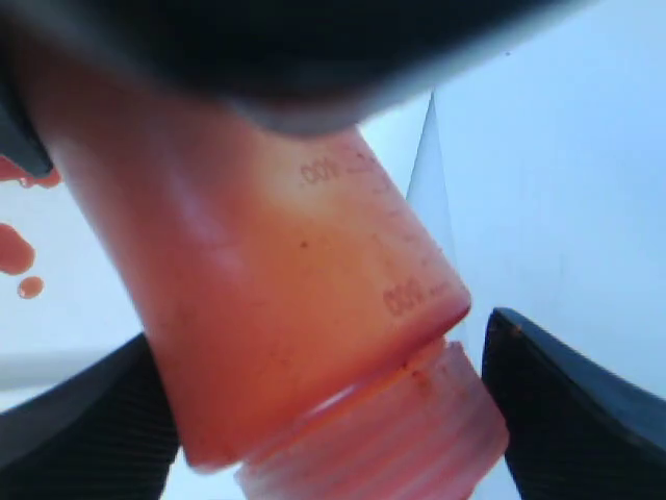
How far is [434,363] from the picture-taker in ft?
0.31

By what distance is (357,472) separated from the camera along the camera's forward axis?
0.271 ft

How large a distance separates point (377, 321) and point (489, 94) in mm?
436

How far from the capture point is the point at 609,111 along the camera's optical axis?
0.41m

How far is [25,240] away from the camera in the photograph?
0.710ft

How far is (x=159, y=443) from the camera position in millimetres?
94

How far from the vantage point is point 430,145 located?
0.51 metres

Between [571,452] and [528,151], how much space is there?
40.6 centimetres

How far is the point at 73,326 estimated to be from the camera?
24.0 cm

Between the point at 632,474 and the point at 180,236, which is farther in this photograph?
the point at 180,236

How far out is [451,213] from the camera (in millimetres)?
482

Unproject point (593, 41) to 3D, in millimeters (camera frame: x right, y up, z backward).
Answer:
(216, 155, -428)

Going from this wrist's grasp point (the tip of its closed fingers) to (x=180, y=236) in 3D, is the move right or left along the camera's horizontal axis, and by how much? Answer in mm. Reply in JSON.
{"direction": "left", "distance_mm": 28}

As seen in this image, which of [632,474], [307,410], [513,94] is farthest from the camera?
[513,94]

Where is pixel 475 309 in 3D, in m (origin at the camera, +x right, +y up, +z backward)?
(0.126, -0.072, -0.453)

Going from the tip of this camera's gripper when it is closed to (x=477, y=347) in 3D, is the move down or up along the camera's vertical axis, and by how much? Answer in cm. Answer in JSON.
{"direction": "down", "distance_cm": 7.0}

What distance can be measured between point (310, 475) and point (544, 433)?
39 mm

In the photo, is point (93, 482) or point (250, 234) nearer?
point (93, 482)

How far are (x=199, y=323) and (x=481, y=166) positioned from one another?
0.42 m

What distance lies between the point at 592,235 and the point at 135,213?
0.39 metres

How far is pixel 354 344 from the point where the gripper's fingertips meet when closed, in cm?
3.8

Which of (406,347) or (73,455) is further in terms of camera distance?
(406,347)

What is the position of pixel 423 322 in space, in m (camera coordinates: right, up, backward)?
(0.016, -0.017, -0.091)

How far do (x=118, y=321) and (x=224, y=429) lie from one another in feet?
0.65

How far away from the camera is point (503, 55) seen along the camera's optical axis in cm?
46.1

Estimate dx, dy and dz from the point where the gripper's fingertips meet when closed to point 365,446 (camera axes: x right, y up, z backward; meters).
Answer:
(0.004, -0.002, 0.036)

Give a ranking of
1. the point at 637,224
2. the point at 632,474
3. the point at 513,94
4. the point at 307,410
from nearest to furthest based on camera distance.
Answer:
the point at 632,474 → the point at 307,410 → the point at 637,224 → the point at 513,94
